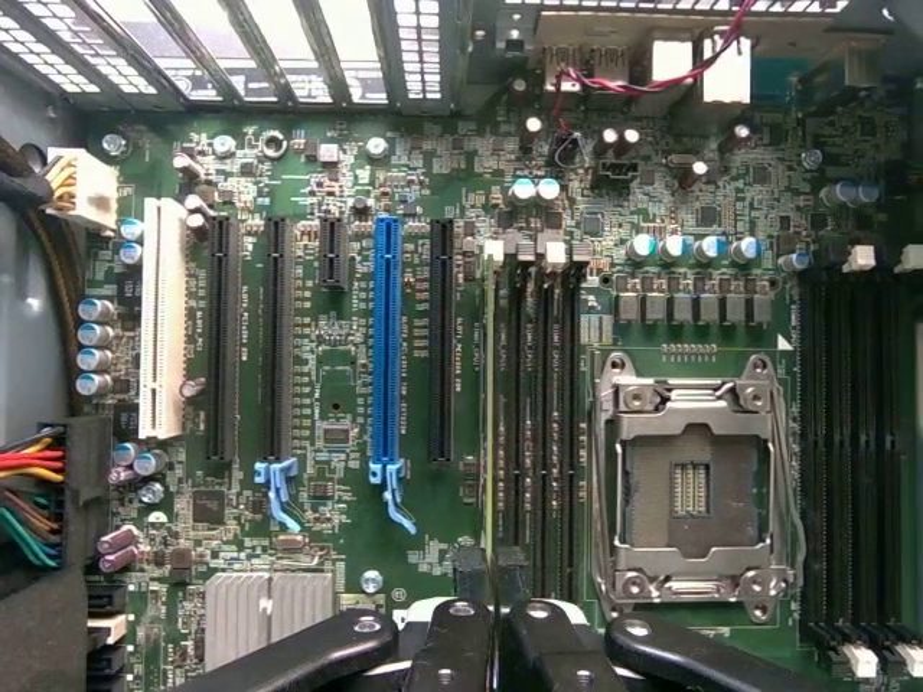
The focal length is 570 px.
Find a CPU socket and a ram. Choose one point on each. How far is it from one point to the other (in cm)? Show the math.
CPU socket: at (690, 483), depth ~ 21.8 cm
Ram: at (489, 404), depth ~ 21.7 cm
Gap across the image ~ 8.3 cm
Depth gap = 21.8 - 21.7 = 0.1 cm
Distance = sqrt(gap across the image**2 + depth gap**2) = sqrt(8.3**2 + 0.1**2) = 8.3 cm
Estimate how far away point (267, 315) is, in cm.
20.9
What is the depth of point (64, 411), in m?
0.213
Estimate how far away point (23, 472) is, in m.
0.177
